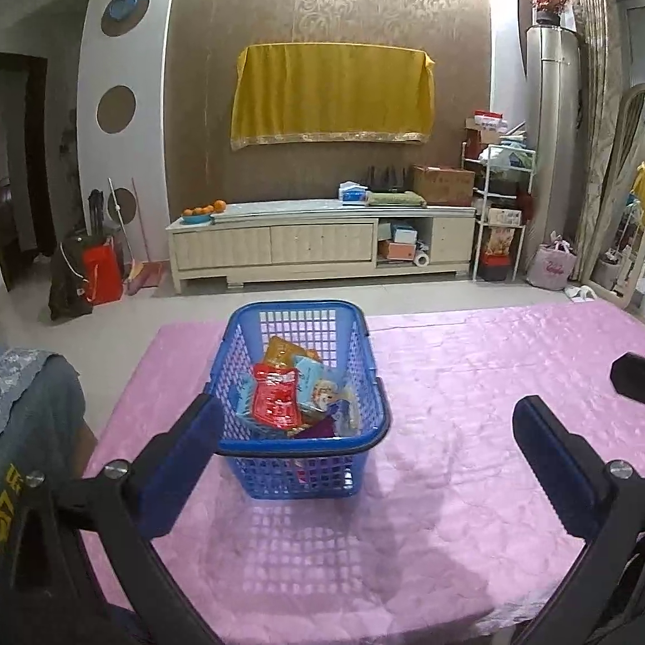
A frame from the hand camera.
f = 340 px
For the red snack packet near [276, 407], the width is 5.1 cm.
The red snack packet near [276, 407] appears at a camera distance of 37.2 cm.
